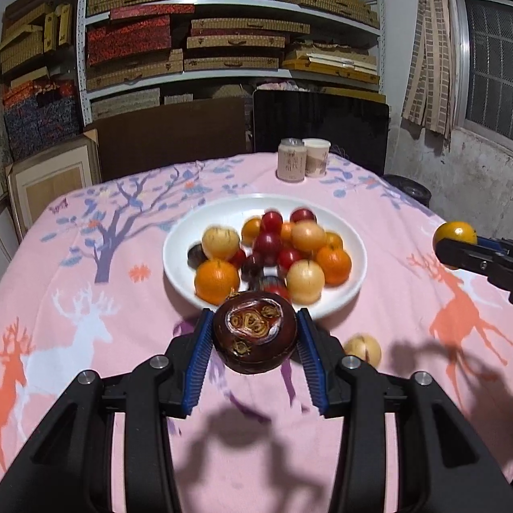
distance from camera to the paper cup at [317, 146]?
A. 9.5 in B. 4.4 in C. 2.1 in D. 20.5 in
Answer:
D
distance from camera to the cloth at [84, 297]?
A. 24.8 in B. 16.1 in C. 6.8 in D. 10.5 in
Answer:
D
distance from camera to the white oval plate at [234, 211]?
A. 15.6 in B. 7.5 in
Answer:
A
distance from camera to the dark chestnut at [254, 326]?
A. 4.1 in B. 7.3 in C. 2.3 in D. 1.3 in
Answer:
A
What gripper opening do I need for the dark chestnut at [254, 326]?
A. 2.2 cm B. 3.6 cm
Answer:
B
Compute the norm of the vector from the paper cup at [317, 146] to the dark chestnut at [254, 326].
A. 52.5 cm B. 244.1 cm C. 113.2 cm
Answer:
A
